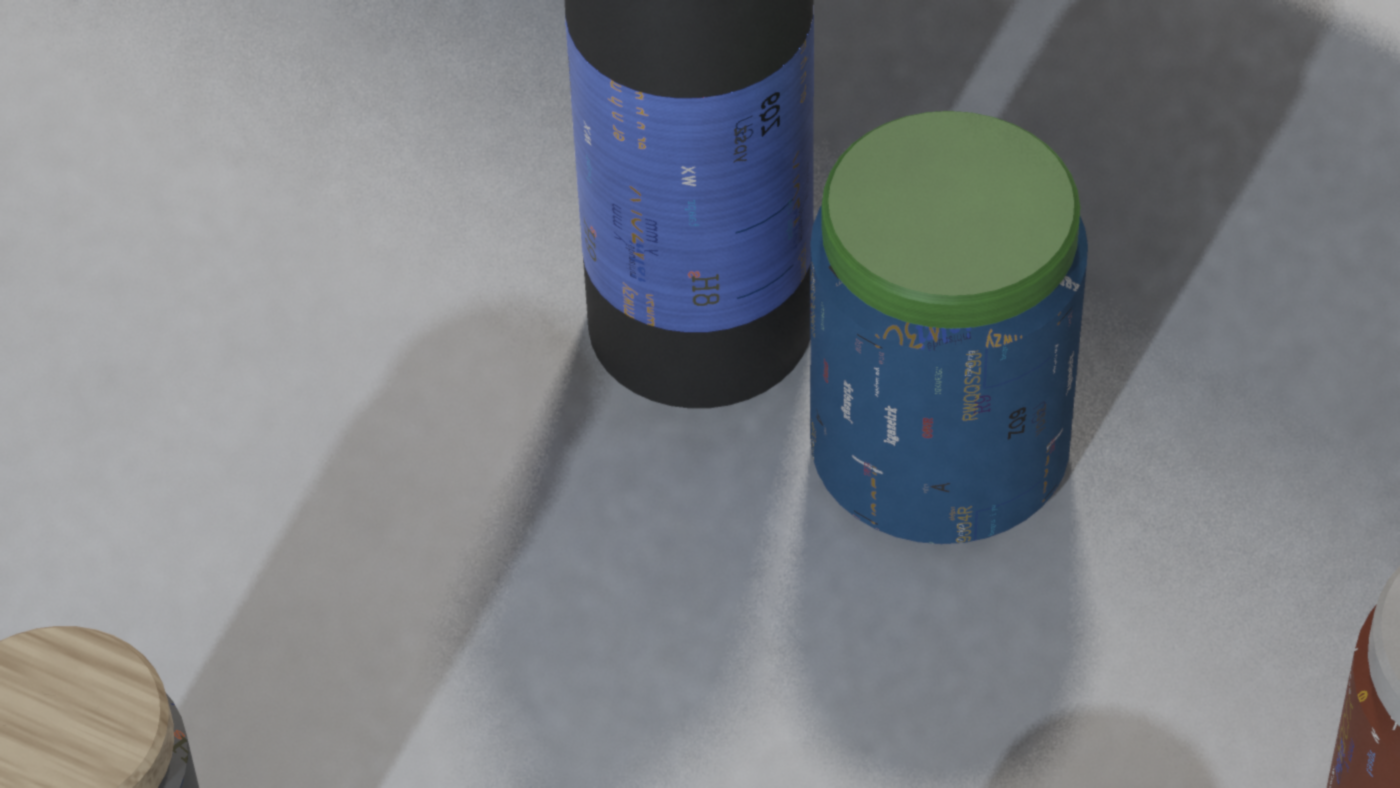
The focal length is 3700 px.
Would the spot at column 1036, row 266 be more than 2.5 m from the camera in this shot?

no

Depth comparison between the spot at column 63, row 222 and the spot at column 3, row 667: which is farther?

The spot at column 63, row 222 is further.

Could you estimate how far the jar at column 945, row 326 is from the camera? No need to be exact.

I'd estimate 1.10 m.

Which is closer to where the photo was taken from, the spot at column 725, row 102 or the spot at column 1374, row 71?

the spot at column 725, row 102

I need to know if the spot at column 896, row 123 is closer than 0.6 m to the camera.

no

